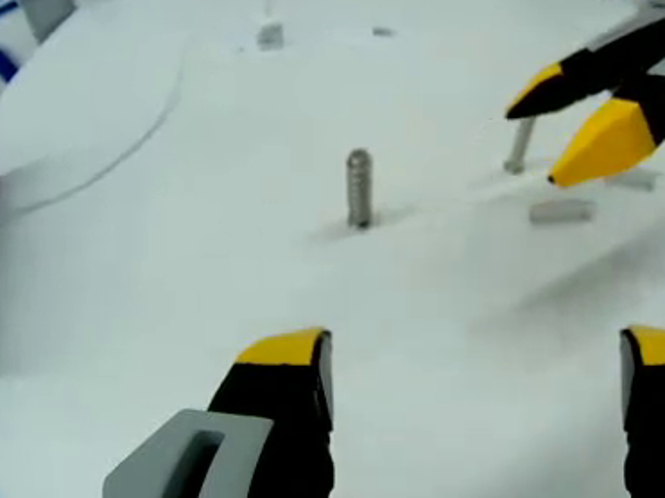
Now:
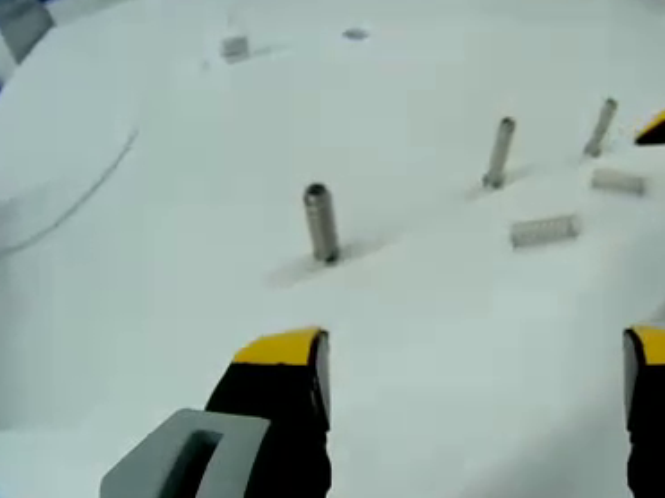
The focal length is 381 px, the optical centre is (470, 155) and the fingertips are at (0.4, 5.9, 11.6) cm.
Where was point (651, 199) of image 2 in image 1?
[660, 192]
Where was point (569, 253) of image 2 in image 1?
[585, 235]
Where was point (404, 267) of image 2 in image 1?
[431, 237]
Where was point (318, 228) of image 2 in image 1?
[356, 192]
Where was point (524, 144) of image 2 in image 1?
[542, 138]
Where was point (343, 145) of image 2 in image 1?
[373, 128]
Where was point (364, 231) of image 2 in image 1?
[396, 202]
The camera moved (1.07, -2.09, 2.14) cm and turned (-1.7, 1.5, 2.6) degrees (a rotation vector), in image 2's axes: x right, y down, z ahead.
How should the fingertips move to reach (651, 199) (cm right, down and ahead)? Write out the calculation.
In image 1: (660, 192)
Lens distortion: noticeable, but triangulation still works here
Corrected for the turn = (660, 192) rotated by (1.7, -1.5, -2.6) degrees = (649, 172)
Shift in y = 172 − 199 = -27 px
Pixels from centre = 172 − 155 = 17 px
Depth = (focal length × move down − pixels from centre × move ahead) ÷ shift = (381 × (-2.09) − 17 × 2.14) ÷ (-27) = (-796.29 − 36.38) ÷ (-27) = -832.67 ÷ (-27) = 30.8 cm
Right of the camera ≈ 16.0 cm
Down from the camera ≈ 3.9 cm
From the fingertips = (right, down, depth) − fingertips = (16.0, 3.9, 30.8) − (0.4, 5.9, 11.6) = (15.6, -2.0, 19.2) cm
Is that point where the fingertips would close? no
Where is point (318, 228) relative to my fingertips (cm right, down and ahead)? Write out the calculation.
In image 1: (356, 192)
Lens distortion: small
Corrected for the turn = (356, 192) rotated by (1.7, -1.5, -2.6) degrees = (347, 186)
Shift in y = 186 − 228 = -42 px
Pixels from centre = 186 − 155 = 31 px
Depth = (focal length × move down − pixels from centre × move ahead) ÷ shift = (381 × (-2.09) − 31 × 2.14) ÷ (-42) = (-796.29 − 66.34) ÷ (-42) = -862.63 ÷ (-42) = 20.5 cm
Right of the camera ≈ -8.8 cm
Down from the camera ≈ 4.2 cm
From the fingertips = (right, down, depth) − fingertips = (-8.8, 4.2, 20.5) − (0.4, 5.9, 11.6) = (-9.2, -1.7, 8.9) cm
Is that point where the fingertips would close? no
